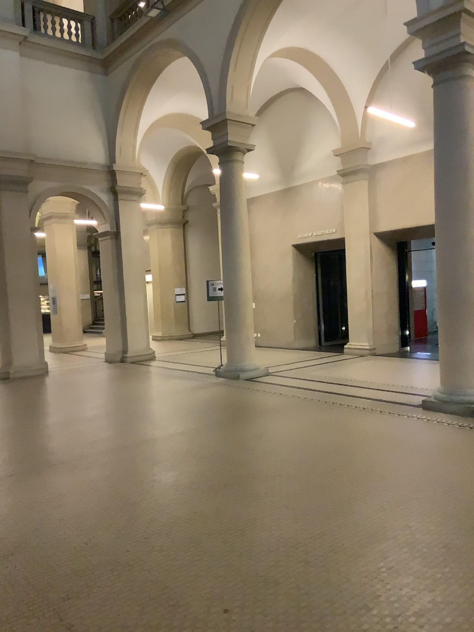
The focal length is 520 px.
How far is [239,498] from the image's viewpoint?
3.90 m

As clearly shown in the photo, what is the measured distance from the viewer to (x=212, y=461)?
15.6ft

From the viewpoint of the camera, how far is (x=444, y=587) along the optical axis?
2.68 meters

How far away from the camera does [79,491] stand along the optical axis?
4160 millimetres

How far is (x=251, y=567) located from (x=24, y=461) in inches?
111

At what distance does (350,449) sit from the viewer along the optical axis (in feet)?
15.9

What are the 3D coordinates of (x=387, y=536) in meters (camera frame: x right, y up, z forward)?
(0.94, -1.40, 3.23)

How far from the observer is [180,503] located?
12.7 ft

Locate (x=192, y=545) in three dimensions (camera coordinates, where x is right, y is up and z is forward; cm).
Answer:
(-27, -146, 322)

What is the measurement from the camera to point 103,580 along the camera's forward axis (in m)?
2.89

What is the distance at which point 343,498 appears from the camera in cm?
381

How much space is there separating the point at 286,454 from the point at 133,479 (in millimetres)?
1399

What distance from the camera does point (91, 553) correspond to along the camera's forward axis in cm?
319

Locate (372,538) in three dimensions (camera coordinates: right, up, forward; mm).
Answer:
(839, -1405, 3211)
